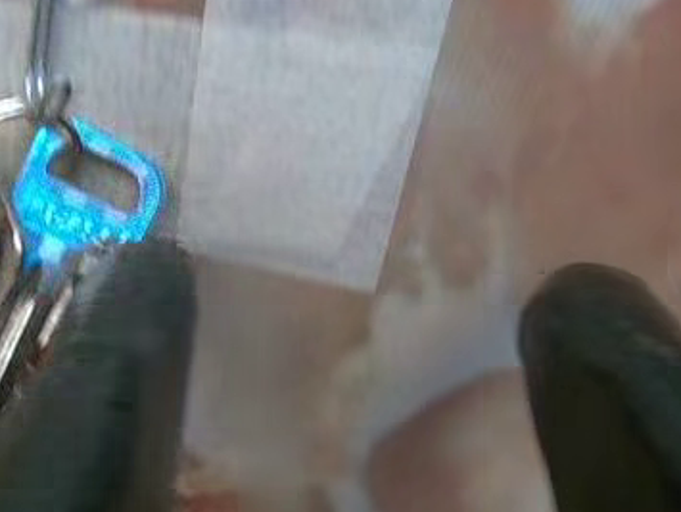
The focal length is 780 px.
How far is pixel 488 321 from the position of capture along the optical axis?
143 millimetres

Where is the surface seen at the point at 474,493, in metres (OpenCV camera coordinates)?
(0.029, 0.052, 0.166)

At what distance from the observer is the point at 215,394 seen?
0.14m

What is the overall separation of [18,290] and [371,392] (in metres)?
0.07

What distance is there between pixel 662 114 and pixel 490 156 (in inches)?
1.16

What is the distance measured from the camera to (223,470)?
15.0 centimetres

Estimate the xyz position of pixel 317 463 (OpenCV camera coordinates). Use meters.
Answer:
(-0.005, 0.042, 0.153)

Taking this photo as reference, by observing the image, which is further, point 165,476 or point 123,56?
point 123,56

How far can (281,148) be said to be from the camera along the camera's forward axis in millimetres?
119

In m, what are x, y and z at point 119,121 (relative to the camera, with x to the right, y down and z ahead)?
(-0.032, -0.020, 0.112)

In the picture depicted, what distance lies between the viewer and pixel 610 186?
0.438 feet

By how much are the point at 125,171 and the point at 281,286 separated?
0.107 feet

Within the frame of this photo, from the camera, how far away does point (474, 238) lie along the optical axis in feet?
0.44

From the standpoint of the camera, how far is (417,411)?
0.15 meters

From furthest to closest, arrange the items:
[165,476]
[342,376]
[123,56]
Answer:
[342,376] > [123,56] > [165,476]

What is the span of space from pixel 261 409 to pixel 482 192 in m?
0.06

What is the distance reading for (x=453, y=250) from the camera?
134mm

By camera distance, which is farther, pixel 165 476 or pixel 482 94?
pixel 482 94

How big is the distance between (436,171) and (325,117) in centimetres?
2.1

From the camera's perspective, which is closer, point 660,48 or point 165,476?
point 165,476

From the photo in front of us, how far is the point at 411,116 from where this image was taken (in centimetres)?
12.0

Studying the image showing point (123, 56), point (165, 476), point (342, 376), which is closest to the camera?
point (165, 476)

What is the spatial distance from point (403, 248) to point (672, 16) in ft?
0.18
